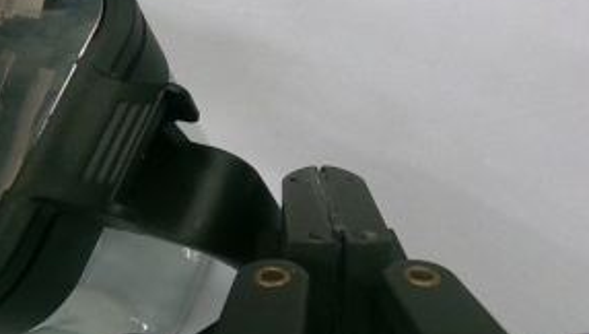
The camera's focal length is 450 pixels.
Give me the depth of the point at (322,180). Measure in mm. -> 100 millimeters
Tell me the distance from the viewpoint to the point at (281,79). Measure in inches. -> 7.1 inches
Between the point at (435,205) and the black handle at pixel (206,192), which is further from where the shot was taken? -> the point at (435,205)
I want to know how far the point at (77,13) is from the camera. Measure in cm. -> 9.4 centimeters
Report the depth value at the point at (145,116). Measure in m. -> 0.094 meters
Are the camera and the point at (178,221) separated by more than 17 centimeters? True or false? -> false
